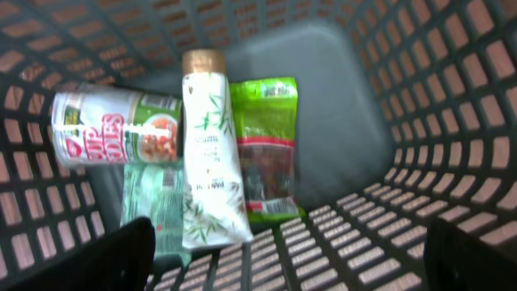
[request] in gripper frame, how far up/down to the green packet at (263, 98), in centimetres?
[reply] Down: 5.1 centimetres.
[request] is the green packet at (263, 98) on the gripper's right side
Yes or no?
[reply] No.
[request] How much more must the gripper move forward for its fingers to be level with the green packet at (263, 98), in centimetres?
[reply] About 27.2 centimetres.
